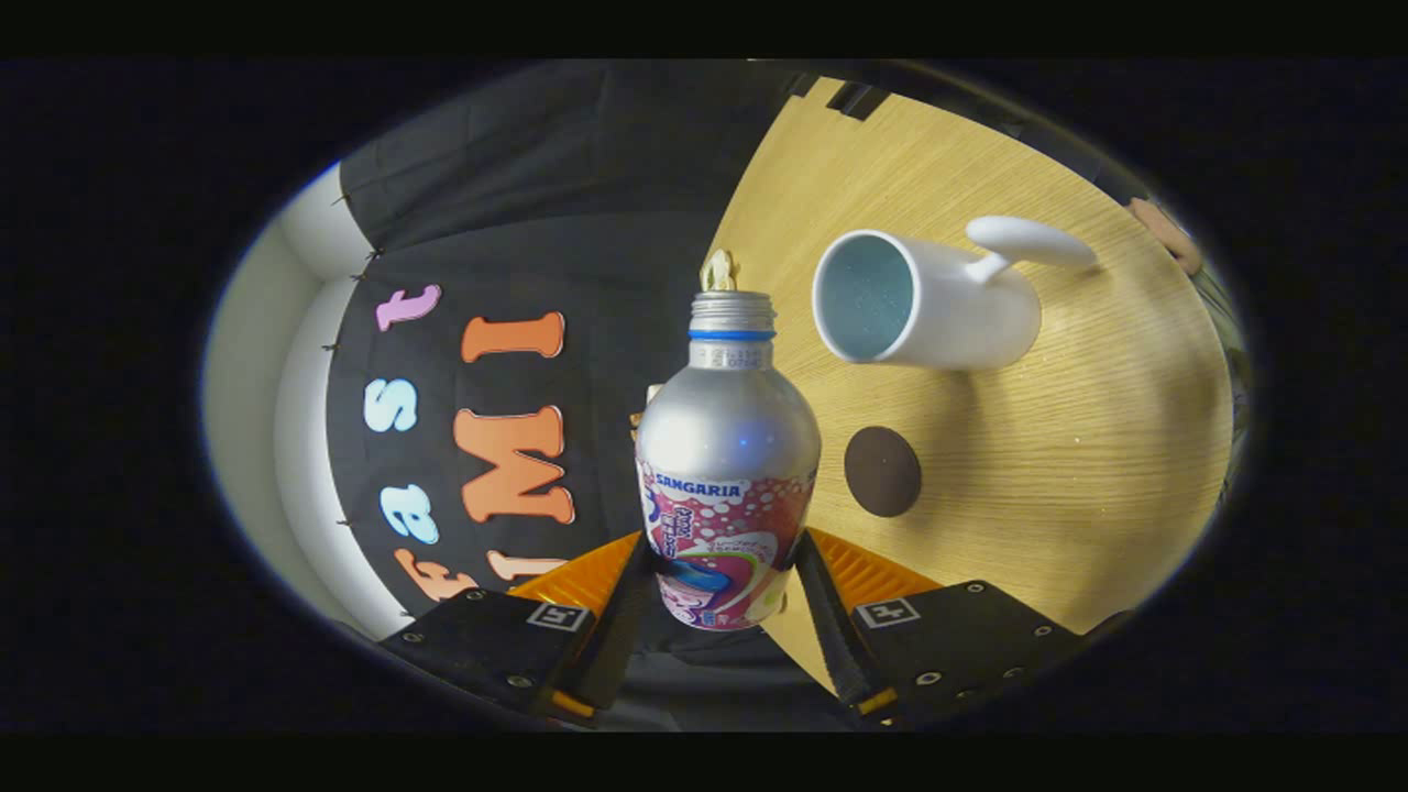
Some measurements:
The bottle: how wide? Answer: 0.056 meters
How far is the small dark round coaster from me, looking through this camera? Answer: 0.216 meters
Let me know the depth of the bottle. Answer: 0.094 meters
